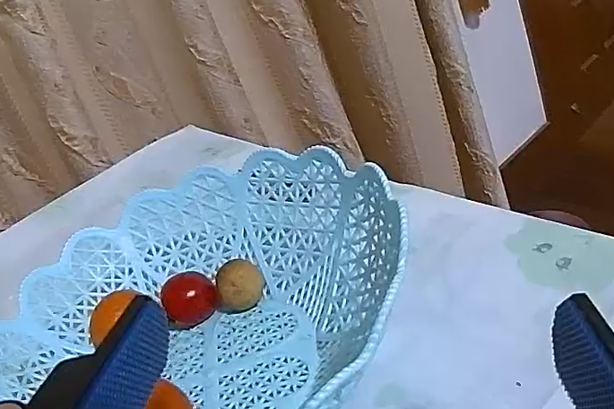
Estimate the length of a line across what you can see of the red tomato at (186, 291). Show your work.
Actual size ≈ 2.8 cm
Endpoints: (177, 273), (202, 322)
Apparent size = sqrt((202 - 177)^2 + (322 - 273)^2) = 55 px
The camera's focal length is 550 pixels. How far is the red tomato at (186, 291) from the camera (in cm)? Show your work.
Distance from the camera = focal length * actual size / apparent size = 550 * 2.8 / 55 = 28.0 cm
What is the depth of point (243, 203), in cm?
29.5
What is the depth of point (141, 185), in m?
0.47
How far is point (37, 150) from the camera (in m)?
0.69
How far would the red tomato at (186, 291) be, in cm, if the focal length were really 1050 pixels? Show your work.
Distance from the camera = focal length * actual size / apparent size = 1050 * 2.8 / 55 = 53.5 cm
